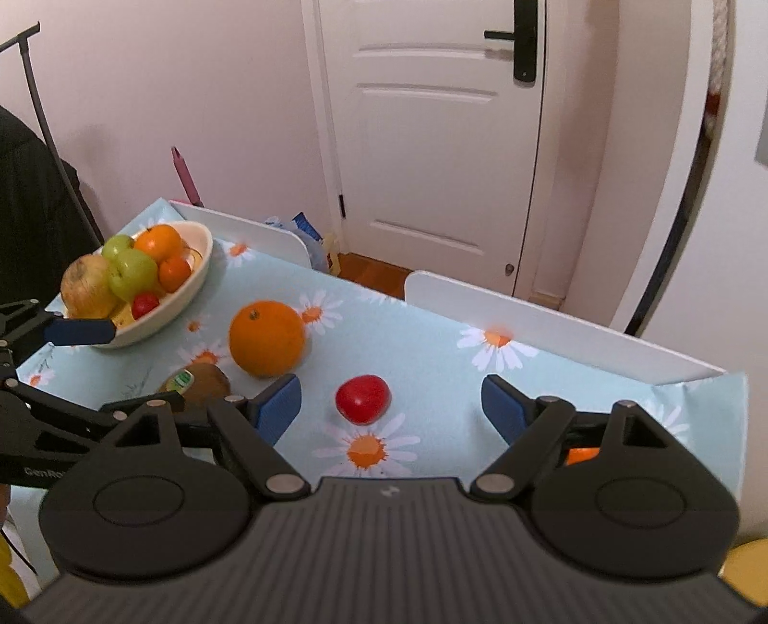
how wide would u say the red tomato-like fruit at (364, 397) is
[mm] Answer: My estimate is 34mm.
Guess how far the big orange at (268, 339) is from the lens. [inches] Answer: 9.2in.
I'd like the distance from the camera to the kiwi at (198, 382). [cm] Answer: 21.0cm from the camera.
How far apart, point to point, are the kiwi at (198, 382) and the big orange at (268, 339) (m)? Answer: About 0.058m apart.
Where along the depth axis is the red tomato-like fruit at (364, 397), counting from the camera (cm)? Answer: Roughly 21.4cm.
